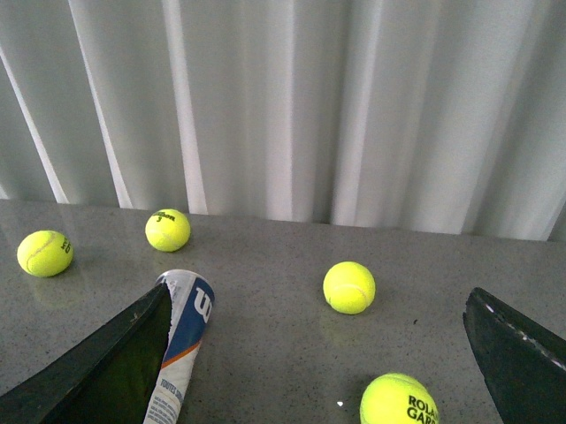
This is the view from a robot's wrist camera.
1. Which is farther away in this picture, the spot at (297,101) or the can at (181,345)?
The spot at (297,101).
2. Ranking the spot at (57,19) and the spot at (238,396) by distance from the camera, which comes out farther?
The spot at (57,19).
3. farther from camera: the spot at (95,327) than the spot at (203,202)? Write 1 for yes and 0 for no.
0
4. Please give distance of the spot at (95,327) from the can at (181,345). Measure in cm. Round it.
17 cm.
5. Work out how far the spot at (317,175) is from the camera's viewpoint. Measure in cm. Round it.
65 cm.
